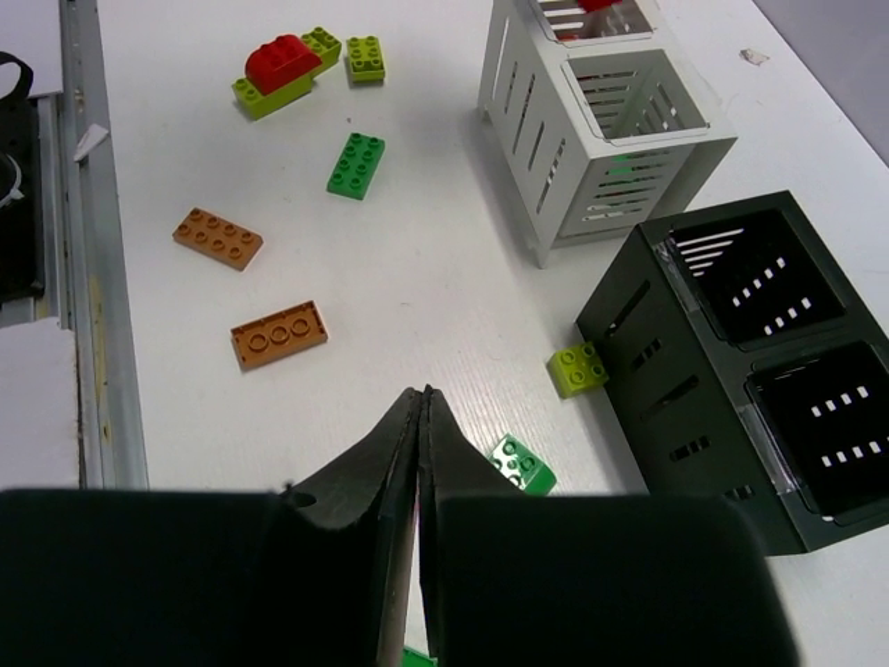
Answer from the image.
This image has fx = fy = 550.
Q: Would a gripper starting at the right edge of the image have more or less risk of hitting the red lego at pixel (282, 61) than one at the left edge?
A: less
Q: Suppose the image is mirrored top-to-bottom; is the green brick at pixel (575, 367) then positioned higher in it than the red lego at pixel (282, 61)?
A: yes
Q: If the robot exchanged the positions of the green lego at pixel (350, 179) and the green brick at pixel (575, 367), would the green brick at pixel (575, 367) appear on the left or right of the green lego at pixel (350, 179)?
A: left
Q: Someone behind the camera is looking at the green brick at pixel (575, 367). Which way should they turn their head to see the red lego at pixel (282, 61), right or left?
A: left
Q: If the camera pans right, does the white container at pixel (588, 139) leave the frame later or earlier than whatever is at the centre right now?
A: later
Q: In normalised coordinates running from -1 at the right edge to +1 at the left edge, is the white container at pixel (588, 139)'s horizontal coordinate negative or positive?
A: negative
